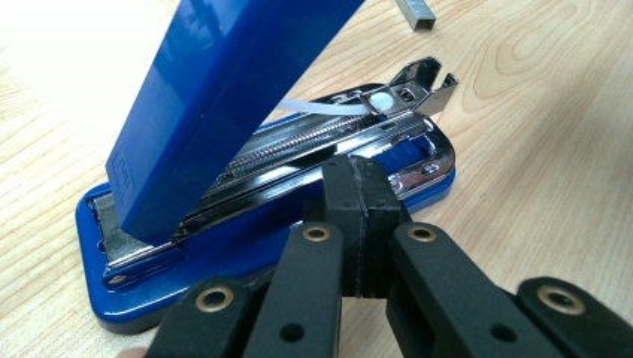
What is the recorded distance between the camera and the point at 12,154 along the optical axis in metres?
0.12

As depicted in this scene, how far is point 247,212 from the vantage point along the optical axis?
0.10 m

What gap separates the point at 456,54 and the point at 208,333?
0.651 ft

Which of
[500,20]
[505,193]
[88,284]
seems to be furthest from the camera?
[500,20]

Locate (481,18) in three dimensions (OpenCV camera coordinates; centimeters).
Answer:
(11.1, -10.8, 21.7)

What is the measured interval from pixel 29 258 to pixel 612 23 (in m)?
0.35

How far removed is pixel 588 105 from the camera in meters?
0.17

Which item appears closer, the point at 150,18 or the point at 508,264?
the point at 508,264

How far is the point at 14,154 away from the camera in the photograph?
124 millimetres

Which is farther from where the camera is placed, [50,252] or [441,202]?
[441,202]

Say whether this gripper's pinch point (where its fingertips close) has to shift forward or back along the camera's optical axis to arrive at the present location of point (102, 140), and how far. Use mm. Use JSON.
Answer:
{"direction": "forward", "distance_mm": 20}

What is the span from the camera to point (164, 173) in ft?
0.23

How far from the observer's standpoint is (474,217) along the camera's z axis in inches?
5.08

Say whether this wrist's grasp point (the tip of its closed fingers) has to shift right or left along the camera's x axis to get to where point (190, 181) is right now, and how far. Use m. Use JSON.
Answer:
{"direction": "left", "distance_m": 0.039}

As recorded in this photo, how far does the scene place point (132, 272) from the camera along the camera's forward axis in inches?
3.57

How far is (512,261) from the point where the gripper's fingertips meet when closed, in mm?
70

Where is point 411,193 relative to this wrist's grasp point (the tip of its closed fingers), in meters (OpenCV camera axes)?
(0.024, 0.003, 0.004)

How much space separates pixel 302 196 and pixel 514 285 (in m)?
0.08

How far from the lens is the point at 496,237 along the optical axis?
0.12 meters

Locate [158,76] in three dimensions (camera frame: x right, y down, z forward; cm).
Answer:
(-3.4, -2.2, 6.9)

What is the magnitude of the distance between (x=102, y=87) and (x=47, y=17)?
6.9 cm

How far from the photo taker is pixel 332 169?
9.2 cm

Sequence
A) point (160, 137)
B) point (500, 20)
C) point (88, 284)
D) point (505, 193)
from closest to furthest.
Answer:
point (160, 137) → point (88, 284) → point (505, 193) → point (500, 20)

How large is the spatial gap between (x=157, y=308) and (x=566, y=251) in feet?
0.48

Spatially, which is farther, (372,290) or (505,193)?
(505,193)

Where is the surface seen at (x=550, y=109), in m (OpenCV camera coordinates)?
(0.124, -0.037, 0.171)

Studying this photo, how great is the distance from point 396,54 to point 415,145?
8.3 cm
